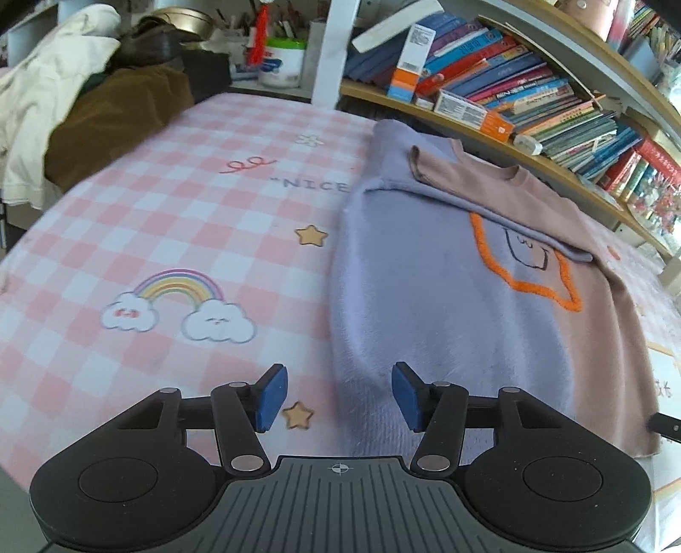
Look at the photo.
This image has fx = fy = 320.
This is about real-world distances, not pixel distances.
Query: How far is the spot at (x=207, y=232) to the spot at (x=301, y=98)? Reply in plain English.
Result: 17.7 inches or so.
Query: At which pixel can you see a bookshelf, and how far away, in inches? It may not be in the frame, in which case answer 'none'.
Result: (x=532, y=97), 17.1 inches
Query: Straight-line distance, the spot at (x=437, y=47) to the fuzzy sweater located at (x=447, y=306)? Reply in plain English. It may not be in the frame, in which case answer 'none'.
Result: They're about 19.3 inches apart.
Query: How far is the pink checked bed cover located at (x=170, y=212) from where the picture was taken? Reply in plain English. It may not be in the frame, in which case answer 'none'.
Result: The pink checked bed cover located at (x=170, y=212) sits about 9.2 inches away.
